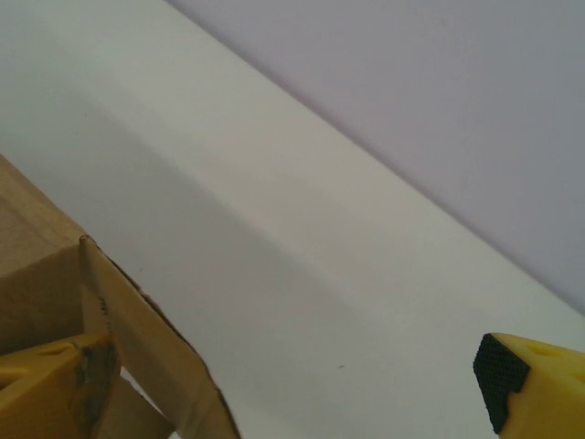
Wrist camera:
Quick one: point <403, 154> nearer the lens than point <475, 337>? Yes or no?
No.

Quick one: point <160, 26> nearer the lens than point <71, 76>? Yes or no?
No.

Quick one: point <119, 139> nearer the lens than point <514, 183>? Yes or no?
Yes.

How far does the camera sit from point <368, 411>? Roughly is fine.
0.29 metres.

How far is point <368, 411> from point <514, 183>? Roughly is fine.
0.31 metres.

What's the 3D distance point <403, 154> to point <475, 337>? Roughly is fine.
0.23 metres.

